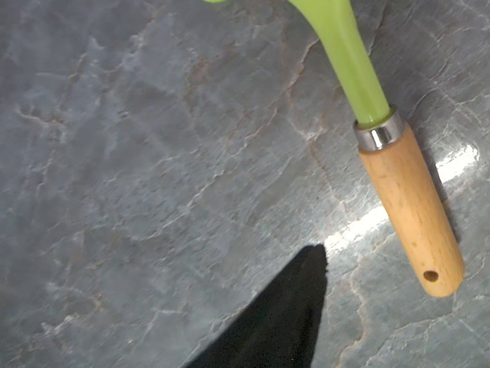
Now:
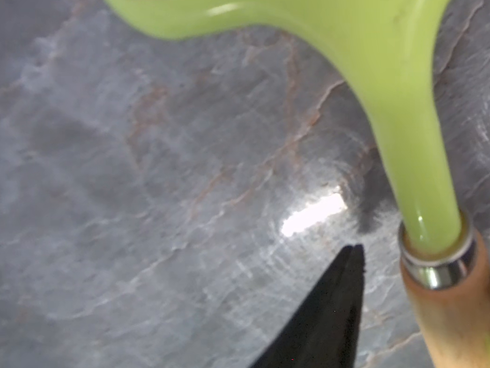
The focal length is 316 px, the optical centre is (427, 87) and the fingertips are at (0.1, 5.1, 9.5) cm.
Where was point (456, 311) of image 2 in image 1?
[391, 163]
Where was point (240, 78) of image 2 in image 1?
[252, 47]
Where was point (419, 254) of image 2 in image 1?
[361, 126]
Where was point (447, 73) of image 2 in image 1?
[381, 28]
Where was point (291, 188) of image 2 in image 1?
[289, 121]
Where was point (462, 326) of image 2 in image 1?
[397, 176]
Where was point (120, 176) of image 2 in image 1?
[180, 123]
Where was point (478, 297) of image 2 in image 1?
[406, 156]
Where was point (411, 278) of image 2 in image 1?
[361, 151]
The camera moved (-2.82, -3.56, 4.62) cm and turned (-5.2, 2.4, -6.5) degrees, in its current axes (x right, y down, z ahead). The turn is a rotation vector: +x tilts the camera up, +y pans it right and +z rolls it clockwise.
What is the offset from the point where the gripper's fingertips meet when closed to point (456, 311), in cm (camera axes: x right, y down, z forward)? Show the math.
Same point in image 1: (391, 163)
Lens distortion: small
Without the rotation = (391, 163) rotated by (5.2, -2.4, 6.5) degrees = (372, 128)
Parallax in y = 128 - 311 = -183 px
Pixels from centre = 128 - 87 = 41 px
Depth = (focal length * move down - pixels from centre * move ahead) / parallax = (316 * (-3.56) - 41 * 4.62) / (-183) = (-1124.96 - 189.42) / (-183) = -1314.38 / (-183) = 7.2 cm
Right of the camera: about 0.7 cm
Down from the camera: about 4.8 cm
Offset = (right, down, depth) - fingertips = (0.7, 4.8, 7.2) - (0.1, 5.1, 9.5) = (0.6, -0.3, -2.3) cm
If I closed now, would that point be between the fingertips? maybe
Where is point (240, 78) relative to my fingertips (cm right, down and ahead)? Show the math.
Same point in image 1: (252, 47)
Lens distortion: small
Without the rotation = (252, 47) rotated by (5.2, -2.4, 6.5) degrees = (238, -5)
Parallax in y = -5 - 78 = -83 px
Pixels from centre = -5 - 87 = -92 px
Depth = (focal length * move down - pixels from centre * move ahead) / parallax = (316 * (-3.56) - (-92) * 4.62) / (-83) = (-1124.96 - (-425.04)) / (-83) = -699.92 / (-83) = 8.4 cm
Right of the camera = (x - centre x) * depth / focal length = (240 - 427) * 8.4 / 316 = -5.0 cm
Down from the camera = (y - centre y) * depth / focal length = (78 - 87) * 8.4 / 316 = -0.2 cm
Offset = (right, down, depth) - fingertips = (-5.0, -0.2, 8.4) - (0.1, 5.1, 9.5) = (-5.1, -5.3, -1.1) cm
If I closed now, would that point be between the fingertips? no
